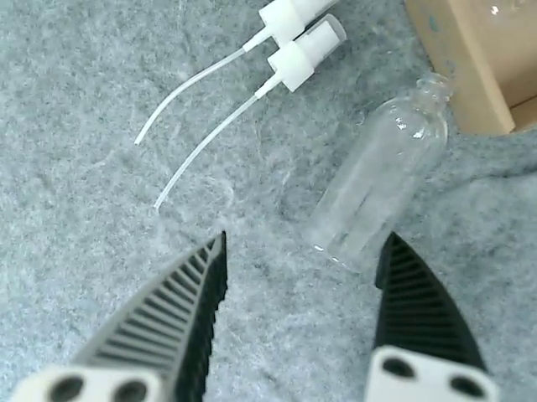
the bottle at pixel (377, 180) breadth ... 4.3 cm
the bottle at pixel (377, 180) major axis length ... 11.9 cm
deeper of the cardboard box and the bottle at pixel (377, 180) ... the bottle
